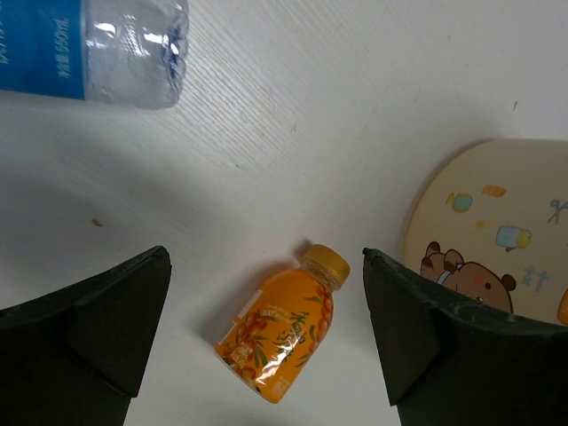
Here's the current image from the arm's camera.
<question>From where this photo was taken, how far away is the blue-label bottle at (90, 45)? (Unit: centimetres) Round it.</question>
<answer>15 centimeters</answer>
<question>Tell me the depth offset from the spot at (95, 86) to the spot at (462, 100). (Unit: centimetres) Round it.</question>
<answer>17 centimeters</answer>
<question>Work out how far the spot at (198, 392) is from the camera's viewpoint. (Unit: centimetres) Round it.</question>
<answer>30 centimeters</answer>
